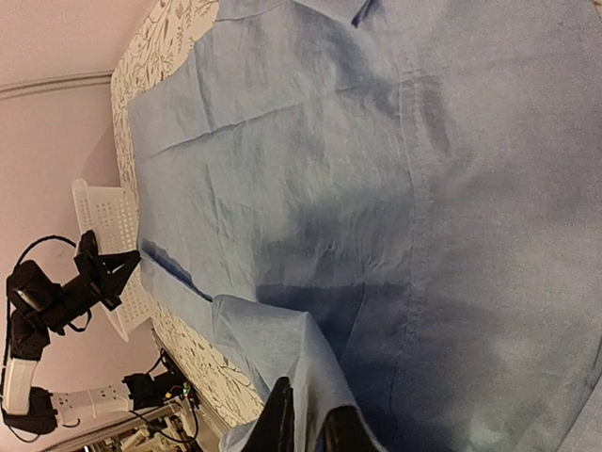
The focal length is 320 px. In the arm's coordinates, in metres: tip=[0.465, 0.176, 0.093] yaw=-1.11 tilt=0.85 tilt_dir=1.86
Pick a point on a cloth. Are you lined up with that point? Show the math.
Cloth: at (388, 178)
Spot straight below the gripper: (433, 294)
Gap right in the image ≈ -0.032 m
Gap up in the image ≈ 0.052 m
Image right, in the arm's axes = (cos(yaw), sin(yaw)) = (cos(-1.11), sin(-1.11)) = (0.445, -0.896)
Image up, in the arm's axes = (-sin(yaw), cos(yaw)) = (0.896, 0.445)
Move = gap right * image right + gap up * image up = -0.032 * (0.445, -0.896) + 0.052 * (0.896, 0.445) = (0.032, 0.052) m
Target = tip + move = (0.465, 0.176) + (0.032, 0.052) = (0.497, 0.228) m
Distance to move = sqrt(0.032^2 + 0.052^2) = 0.061 m
Lined up (within 0.02 m)? 0.061 >= 0.02, so no
